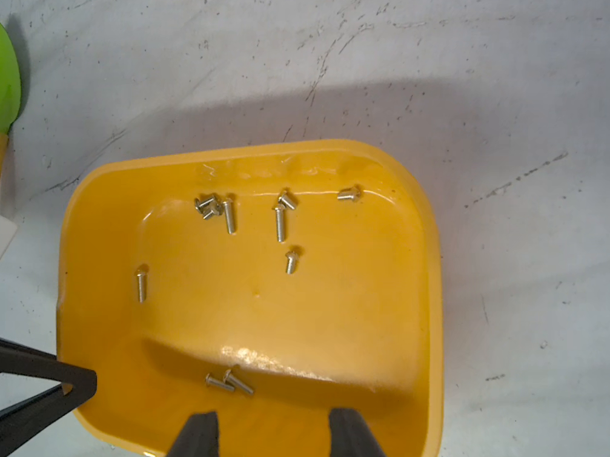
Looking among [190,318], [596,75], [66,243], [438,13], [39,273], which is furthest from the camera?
[39,273]

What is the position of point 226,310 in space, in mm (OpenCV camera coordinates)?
(-60, 56, 301)

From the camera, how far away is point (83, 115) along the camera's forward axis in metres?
0.367

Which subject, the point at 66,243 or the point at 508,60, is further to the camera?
the point at 66,243

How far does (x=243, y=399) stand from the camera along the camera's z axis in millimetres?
289

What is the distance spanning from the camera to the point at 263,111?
0.960 ft

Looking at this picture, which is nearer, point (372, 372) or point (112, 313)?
point (372, 372)

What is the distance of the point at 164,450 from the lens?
249 mm

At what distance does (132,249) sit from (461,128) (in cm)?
25.8

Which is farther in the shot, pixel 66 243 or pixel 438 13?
pixel 66 243

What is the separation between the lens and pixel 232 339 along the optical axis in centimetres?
29.9

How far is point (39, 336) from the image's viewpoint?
1.266ft

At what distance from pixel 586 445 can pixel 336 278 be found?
14.5 cm

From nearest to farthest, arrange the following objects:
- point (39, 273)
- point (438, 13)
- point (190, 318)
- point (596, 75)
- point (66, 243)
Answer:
1. point (596, 75)
2. point (438, 13)
3. point (66, 243)
4. point (190, 318)
5. point (39, 273)

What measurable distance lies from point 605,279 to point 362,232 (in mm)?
123

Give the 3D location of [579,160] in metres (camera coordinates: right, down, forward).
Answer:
(0.139, -0.034, 0.222)

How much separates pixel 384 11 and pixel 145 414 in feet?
0.994

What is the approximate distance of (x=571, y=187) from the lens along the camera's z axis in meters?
0.223

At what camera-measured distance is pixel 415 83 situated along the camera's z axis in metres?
0.252

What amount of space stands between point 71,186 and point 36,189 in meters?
0.053

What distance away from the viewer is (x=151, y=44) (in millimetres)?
335

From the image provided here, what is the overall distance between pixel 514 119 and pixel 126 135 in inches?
11.61

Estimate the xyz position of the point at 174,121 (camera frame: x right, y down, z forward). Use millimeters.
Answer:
(-108, -82, 324)
